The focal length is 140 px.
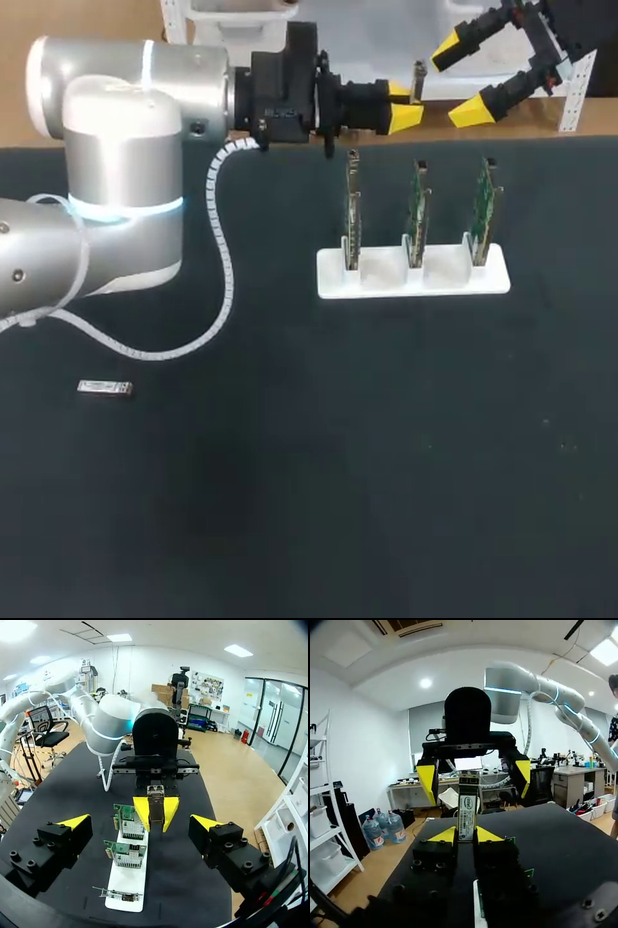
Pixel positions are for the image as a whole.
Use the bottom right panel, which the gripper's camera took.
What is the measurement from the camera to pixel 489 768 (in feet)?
9.297

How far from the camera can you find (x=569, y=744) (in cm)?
264.4

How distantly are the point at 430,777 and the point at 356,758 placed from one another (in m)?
2.329

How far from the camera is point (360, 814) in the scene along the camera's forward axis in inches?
63.70

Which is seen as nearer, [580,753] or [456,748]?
[456,748]

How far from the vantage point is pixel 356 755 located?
1.674 meters

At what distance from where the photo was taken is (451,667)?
1616 millimetres

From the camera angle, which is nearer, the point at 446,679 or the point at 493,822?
the point at 493,822

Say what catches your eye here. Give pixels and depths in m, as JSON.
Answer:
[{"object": "optical module", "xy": [467, 807], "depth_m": 0.094}]

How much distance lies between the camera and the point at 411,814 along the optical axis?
235.3cm

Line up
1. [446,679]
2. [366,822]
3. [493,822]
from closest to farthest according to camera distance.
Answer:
1. [493,822]
2. [366,822]
3. [446,679]

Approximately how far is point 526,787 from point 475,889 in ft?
0.836

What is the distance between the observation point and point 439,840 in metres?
0.082

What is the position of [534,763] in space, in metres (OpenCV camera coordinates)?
(1.323, -0.205, 2.302)

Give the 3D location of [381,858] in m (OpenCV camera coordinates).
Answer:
(-1.025, 1.036, 1.196)

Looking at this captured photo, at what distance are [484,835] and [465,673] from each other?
249.5cm

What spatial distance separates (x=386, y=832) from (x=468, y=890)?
1939 mm

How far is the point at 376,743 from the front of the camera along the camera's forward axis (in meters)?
2.200
